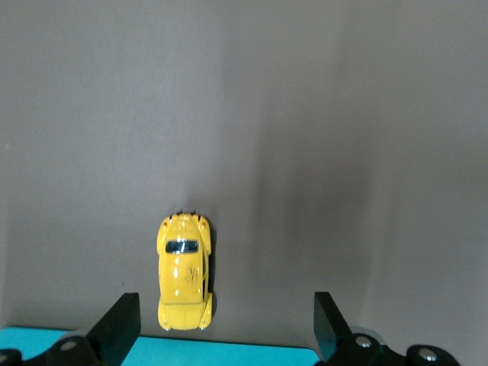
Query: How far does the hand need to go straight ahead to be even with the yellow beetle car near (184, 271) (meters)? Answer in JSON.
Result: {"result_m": 0.068}
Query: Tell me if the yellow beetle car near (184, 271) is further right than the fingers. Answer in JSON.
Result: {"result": false}
